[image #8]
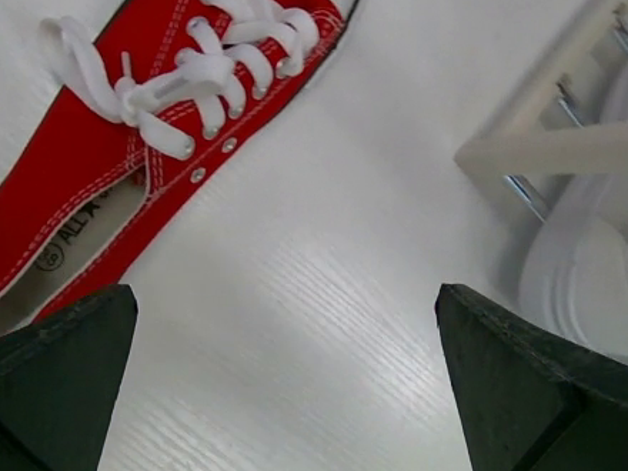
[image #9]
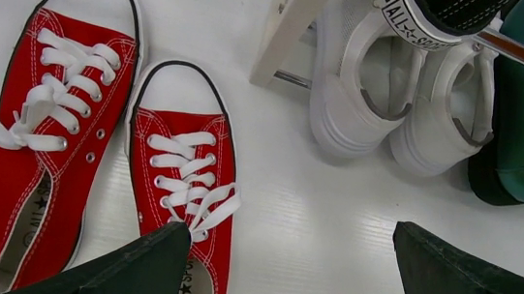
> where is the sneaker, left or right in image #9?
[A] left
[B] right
B
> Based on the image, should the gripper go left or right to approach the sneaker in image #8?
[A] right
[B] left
A
